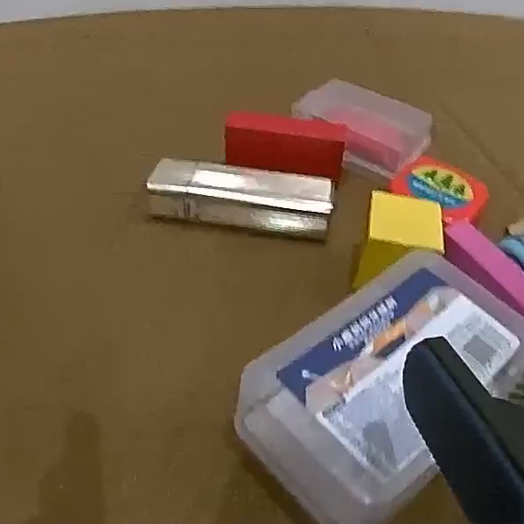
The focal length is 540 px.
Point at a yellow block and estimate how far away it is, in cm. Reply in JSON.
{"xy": [399, 235], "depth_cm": 17.9}
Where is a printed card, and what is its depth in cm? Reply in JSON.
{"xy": [368, 406], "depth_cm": 12.2}
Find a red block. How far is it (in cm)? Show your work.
Pixel: (285, 143)
Edges: (224, 135), (343, 153)
Size in the image = √((343 - 224)² + (153 - 135)²) = 120 px
True size ≈ 5.4 cm
Depth = focal length × true size / size in the image = 540 × 5.4 / 120 = 24.3 cm
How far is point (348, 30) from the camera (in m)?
0.413
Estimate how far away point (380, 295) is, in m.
0.151
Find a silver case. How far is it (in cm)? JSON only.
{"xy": [240, 197], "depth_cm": 21.8}
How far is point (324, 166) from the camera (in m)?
0.238
